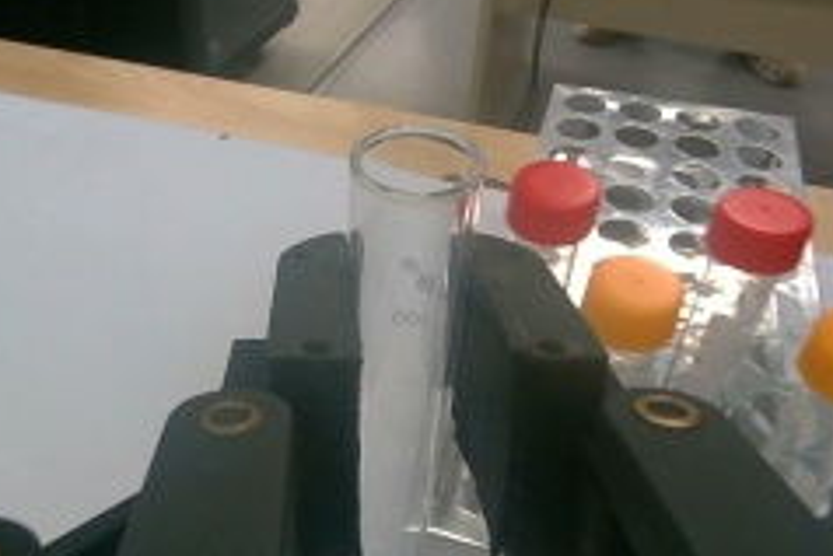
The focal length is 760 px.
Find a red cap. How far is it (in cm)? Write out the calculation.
Location: (554, 190)
Endpoints: (509, 202), (600, 202)
Apparent span = 600 - 509 = 91 px
Real span ≈ 2.0 cm
Distance from the camera = focal length · real span / apparent span = 760 · 2.0 / 91 = 16.7 cm
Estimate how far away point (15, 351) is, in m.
0.321
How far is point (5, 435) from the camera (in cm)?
28.8
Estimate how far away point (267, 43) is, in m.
2.148
